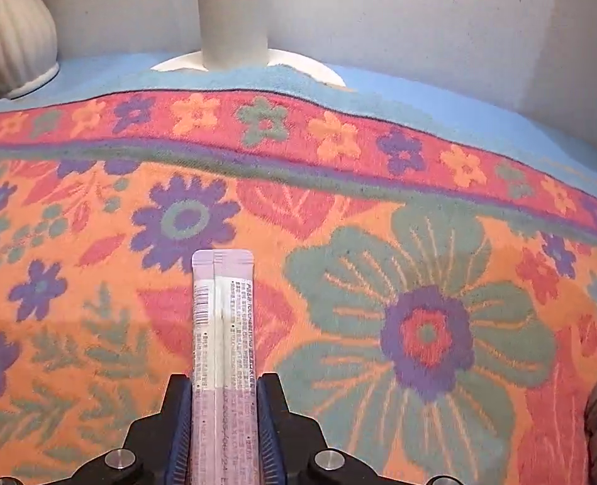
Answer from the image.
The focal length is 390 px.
The long lilac stick sachet near (222, 370) appears at a camera distance of 117 mm.
The camera's distance to the cloth near (411, 339) comes out to 138 mm.
Between the spot at pixel (438, 111) and the spot at pixel (14, 167), the object deeper in the scene is the spot at pixel (438, 111).
The spot at pixel (489, 159) appears at a camera distance of 210 mm.
The depth of the spot at pixel (481, 385) is 127 mm.
The image puts the spot at pixel (278, 129) at a depth of 193 mm.
Of the spot at pixel (43, 169) and the spot at pixel (265, 267), the shallower in depth is the spot at pixel (265, 267).
Taking depth into account, the spot at pixel (43, 169) and the cloth near (411, 339) are 213 mm apart.
